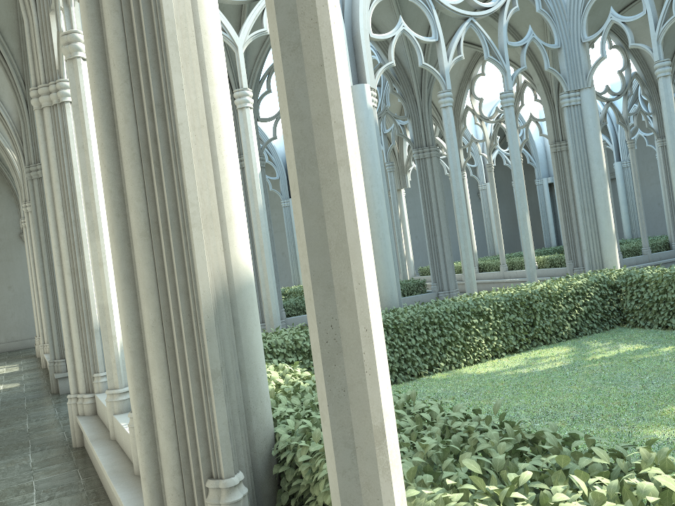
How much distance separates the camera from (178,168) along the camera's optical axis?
2794mm

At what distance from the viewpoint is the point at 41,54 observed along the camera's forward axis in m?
6.98

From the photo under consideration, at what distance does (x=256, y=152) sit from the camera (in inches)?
324

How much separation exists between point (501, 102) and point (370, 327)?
9.53m

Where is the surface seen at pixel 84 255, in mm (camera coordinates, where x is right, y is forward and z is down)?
(-2781, 6864, 27)

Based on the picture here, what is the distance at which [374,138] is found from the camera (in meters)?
8.69

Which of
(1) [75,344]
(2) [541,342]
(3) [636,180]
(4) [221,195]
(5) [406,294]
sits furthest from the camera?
(3) [636,180]

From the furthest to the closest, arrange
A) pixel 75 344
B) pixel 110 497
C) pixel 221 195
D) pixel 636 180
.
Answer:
1. pixel 636 180
2. pixel 75 344
3. pixel 110 497
4. pixel 221 195

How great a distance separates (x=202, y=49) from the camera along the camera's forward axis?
3066 mm

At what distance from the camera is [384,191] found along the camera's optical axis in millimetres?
8962

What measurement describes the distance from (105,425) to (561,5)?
9.79 m

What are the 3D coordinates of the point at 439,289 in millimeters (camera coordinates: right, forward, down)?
(2439, 14973, 869)

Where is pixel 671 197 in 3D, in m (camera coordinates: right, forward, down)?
(10.31, 19.25, -1.73)

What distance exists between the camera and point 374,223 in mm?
8647

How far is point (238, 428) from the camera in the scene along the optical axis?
2891 mm

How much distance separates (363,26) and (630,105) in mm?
19571

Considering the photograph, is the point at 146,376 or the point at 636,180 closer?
the point at 146,376

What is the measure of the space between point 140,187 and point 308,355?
4673 mm

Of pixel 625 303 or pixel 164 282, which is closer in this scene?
pixel 164 282

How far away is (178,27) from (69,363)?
525cm

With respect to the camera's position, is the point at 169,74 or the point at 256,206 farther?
the point at 256,206

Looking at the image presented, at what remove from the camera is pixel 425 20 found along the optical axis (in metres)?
14.3

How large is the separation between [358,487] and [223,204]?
1.83 metres
